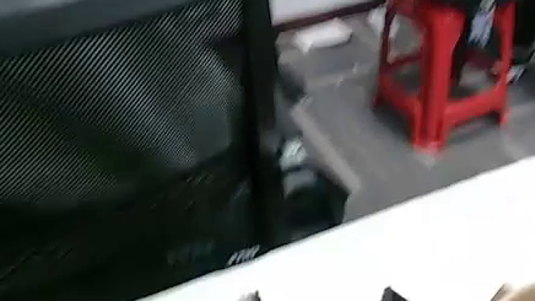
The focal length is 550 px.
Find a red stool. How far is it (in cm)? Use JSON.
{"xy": [433, 112], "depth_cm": 147.2}
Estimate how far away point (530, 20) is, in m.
1.658
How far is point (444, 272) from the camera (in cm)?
40.0
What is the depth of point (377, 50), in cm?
192.0
